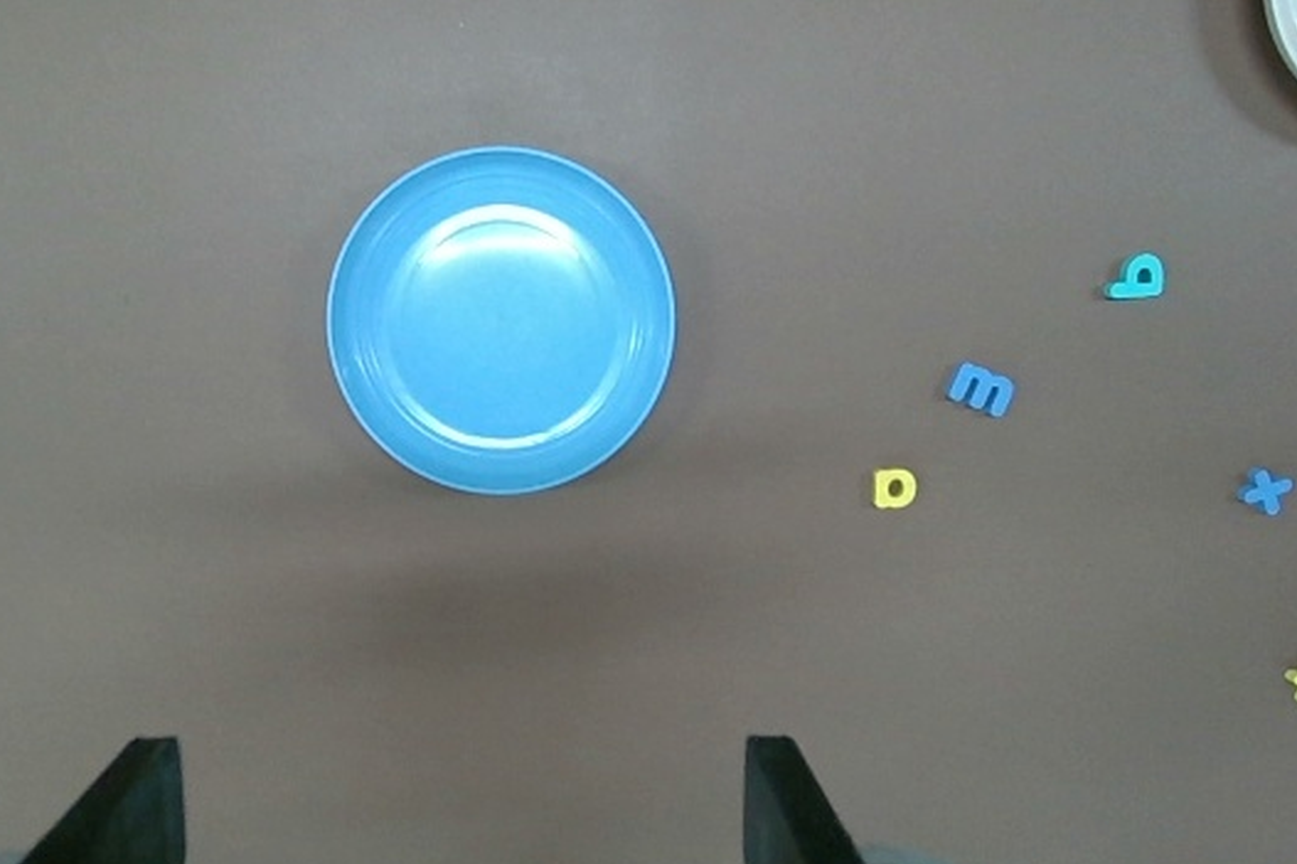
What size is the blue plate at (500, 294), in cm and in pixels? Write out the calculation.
Actual size ≈ 19.6 cm
Edge pixels: (500, 148), (500, 493)
Apparent size = 493 − 148 = 345 px
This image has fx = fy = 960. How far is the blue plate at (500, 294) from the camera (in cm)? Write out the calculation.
Depth = focal length × actual size / apparent size = 960 × 19.6 / 345 = 54.5 cm
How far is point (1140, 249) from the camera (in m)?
0.566
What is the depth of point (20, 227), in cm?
55.1
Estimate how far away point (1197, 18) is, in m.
0.548
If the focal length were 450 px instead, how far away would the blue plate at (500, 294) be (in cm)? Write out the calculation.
Depth = focal length × actual size / apparent size = 450 × 19.6 / 345 = 25.6 cm
